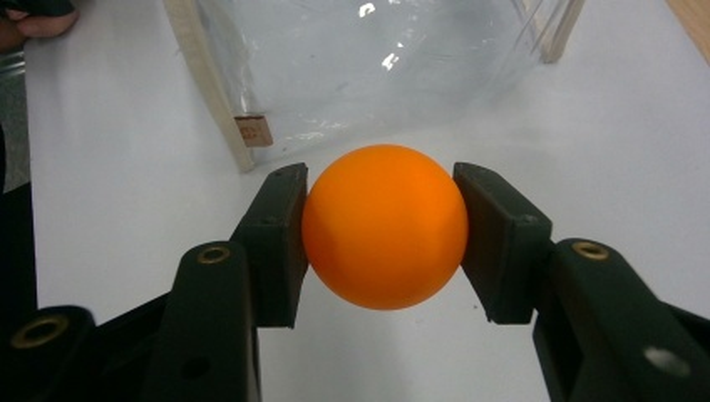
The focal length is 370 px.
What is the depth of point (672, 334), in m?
0.052
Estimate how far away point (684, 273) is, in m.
0.222
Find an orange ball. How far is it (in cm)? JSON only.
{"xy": [384, 235], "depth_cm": 8.3}
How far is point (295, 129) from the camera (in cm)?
26.9
